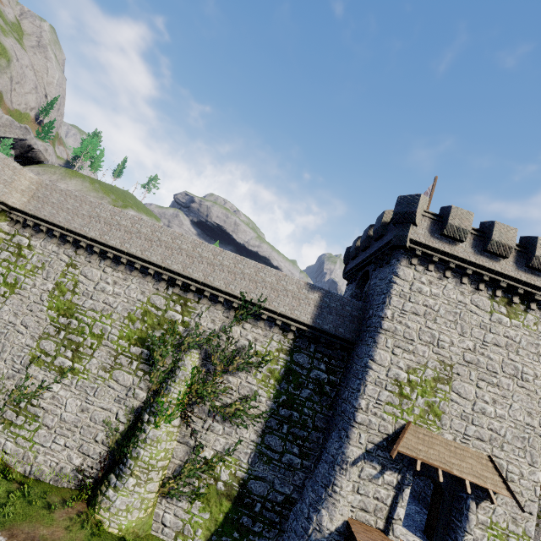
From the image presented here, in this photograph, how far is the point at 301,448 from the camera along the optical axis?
1602 cm

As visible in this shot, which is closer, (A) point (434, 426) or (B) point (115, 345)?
(A) point (434, 426)

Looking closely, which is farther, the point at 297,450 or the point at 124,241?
the point at 124,241

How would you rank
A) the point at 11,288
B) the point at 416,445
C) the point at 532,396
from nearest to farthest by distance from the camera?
the point at 416,445 → the point at 532,396 → the point at 11,288

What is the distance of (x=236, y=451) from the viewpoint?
52.0 ft

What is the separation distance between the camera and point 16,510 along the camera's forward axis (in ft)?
41.9

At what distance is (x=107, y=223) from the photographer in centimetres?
1822

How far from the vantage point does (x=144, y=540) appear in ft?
46.6

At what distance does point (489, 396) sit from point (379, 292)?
297 inches

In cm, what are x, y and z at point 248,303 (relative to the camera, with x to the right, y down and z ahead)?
(-143, 213, 1727)

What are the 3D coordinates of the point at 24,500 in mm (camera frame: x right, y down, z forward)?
(-12064, 11275, 13289)

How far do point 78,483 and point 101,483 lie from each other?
1.72 metres

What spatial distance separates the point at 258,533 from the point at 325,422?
22.5 ft

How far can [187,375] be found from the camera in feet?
53.3

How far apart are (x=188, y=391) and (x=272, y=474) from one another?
269 inches

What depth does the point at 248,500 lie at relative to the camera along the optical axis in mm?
15328

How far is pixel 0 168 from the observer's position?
16766 millimetres

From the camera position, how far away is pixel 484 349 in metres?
14.8

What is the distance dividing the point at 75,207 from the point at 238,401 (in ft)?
55.2

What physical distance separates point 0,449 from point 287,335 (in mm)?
17718

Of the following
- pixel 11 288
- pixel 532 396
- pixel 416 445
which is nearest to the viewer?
pixel 416 445

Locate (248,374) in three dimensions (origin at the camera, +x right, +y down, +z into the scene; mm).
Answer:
(-1342, 6501, 16844)
